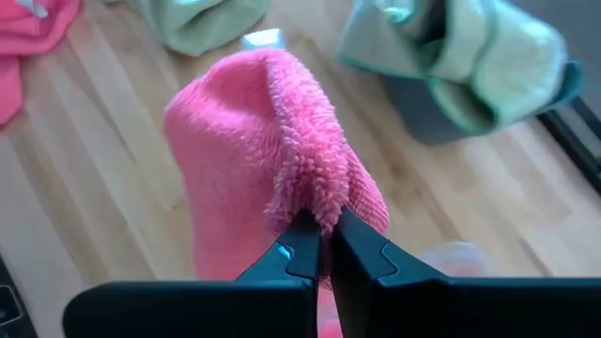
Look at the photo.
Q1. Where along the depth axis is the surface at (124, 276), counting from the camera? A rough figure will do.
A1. ~374 millimeters

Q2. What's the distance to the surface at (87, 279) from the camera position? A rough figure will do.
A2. ~369 millimeters

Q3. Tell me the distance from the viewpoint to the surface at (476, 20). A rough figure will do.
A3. ~278 millimeters

